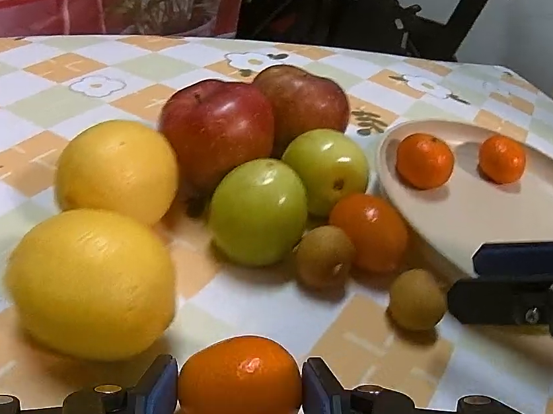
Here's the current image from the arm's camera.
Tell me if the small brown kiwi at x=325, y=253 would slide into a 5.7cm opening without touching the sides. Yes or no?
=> Yes
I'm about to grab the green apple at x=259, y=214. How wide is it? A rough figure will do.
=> Approximately 4cm
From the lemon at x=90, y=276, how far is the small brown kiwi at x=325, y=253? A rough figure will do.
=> Approximately 11cm
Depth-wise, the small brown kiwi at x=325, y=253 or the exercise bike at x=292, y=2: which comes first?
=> The small brown kiwi
